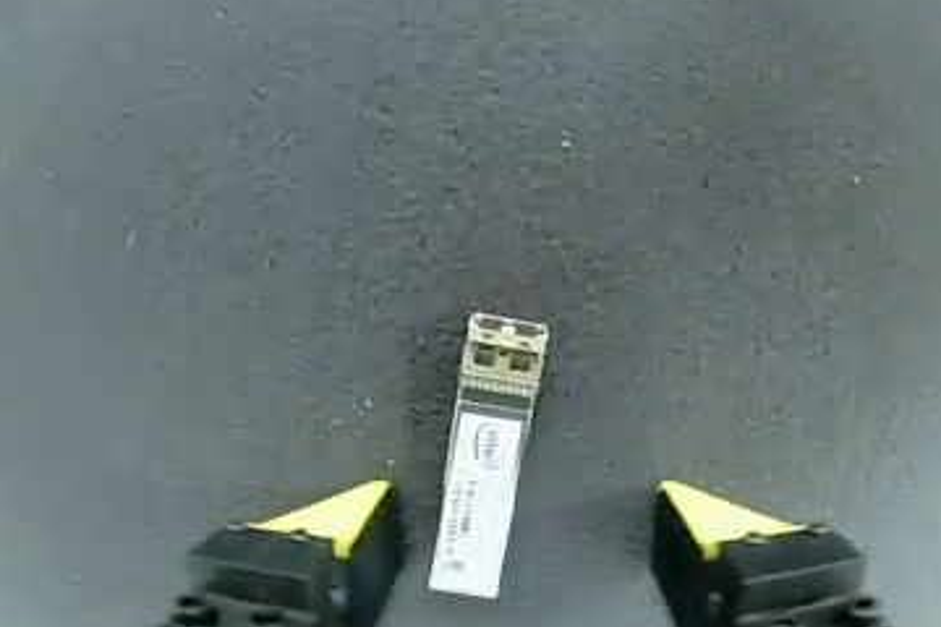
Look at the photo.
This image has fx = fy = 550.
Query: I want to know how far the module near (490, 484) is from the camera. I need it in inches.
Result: 4in
